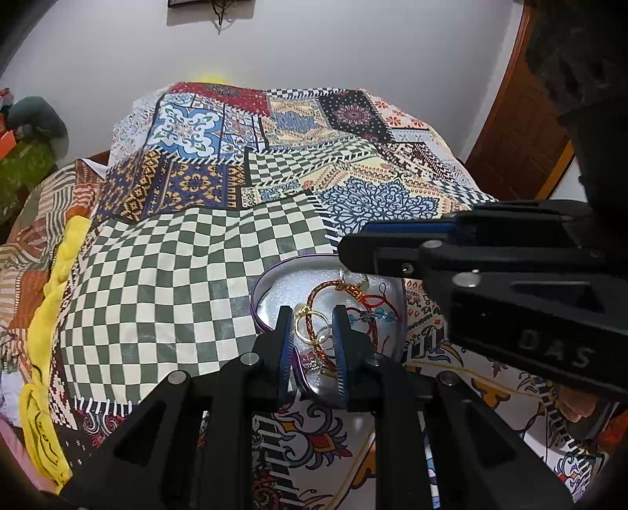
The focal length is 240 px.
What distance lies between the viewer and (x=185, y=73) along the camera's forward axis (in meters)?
0.796

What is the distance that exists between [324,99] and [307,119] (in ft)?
0.396

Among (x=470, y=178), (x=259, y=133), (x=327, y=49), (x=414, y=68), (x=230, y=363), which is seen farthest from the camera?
(x=414, y=68)

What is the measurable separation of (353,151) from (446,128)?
178.6 cm

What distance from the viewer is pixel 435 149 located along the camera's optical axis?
0.518 metres

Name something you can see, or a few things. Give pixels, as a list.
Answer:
- wooden door (522, 117)

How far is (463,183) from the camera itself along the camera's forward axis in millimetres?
453

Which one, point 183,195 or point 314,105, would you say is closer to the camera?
point 183,195

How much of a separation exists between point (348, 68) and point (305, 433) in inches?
58.05

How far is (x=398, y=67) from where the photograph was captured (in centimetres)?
107.4

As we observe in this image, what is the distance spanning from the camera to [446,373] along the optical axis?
0.225 ft

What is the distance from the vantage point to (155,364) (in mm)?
122

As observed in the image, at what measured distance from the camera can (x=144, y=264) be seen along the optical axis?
157 millimetres

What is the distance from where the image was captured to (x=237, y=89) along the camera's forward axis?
20.48 inches

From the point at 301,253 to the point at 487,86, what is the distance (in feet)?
7.294

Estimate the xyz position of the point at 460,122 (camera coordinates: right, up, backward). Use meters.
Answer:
(1.202, 1.075, -1.513)

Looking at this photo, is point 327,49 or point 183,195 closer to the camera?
point 183,195

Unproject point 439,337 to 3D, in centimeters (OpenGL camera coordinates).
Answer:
(8.6, -5.9, -14.4)
